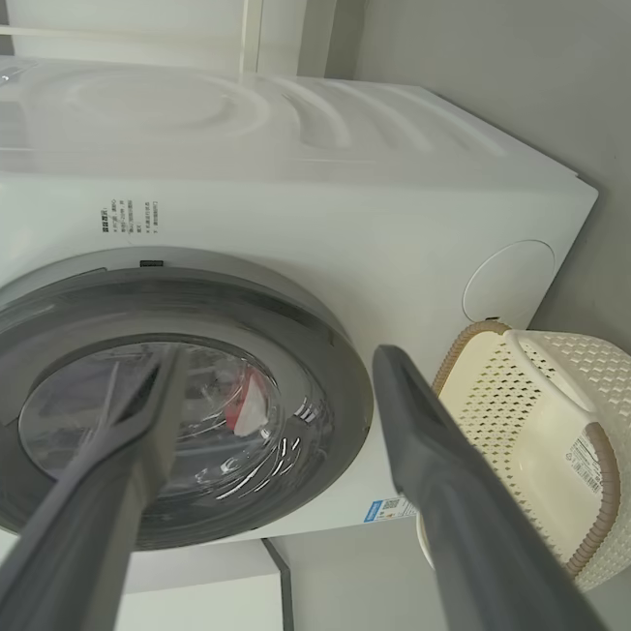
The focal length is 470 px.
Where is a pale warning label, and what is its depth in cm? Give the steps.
Position in the image: (130, 216)
Opposite edges: (101, 216), (159, 216)
Span in the image = 159 − 101 = 58 px
Physical span ≈ 4.5 cm
Depth = focal length × physical span / span in the image = 470 × 4.5 / 58 = 36.5 cm
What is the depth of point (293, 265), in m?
0.43
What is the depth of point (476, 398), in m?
0.54
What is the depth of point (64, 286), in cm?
36.4
